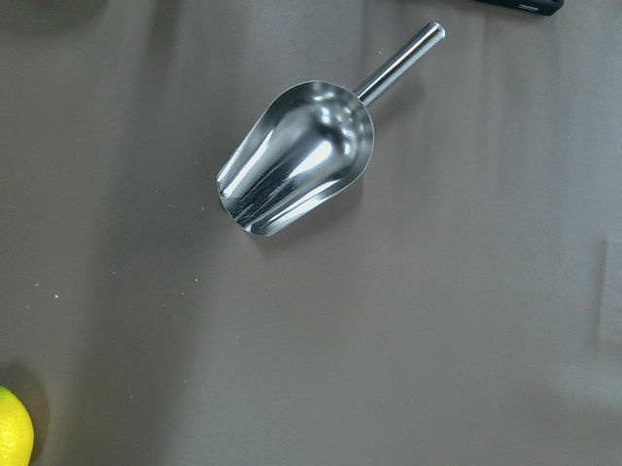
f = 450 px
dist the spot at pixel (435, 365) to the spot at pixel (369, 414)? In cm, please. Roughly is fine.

They're about 7 cm apart.

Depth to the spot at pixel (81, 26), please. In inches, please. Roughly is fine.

It's about 16 in away.

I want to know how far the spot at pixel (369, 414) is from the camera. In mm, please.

Roughly 392 mm.

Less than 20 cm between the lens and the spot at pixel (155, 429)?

nope

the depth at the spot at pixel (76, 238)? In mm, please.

Close to 388 mm.

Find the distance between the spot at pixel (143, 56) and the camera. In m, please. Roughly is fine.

0.41 m.

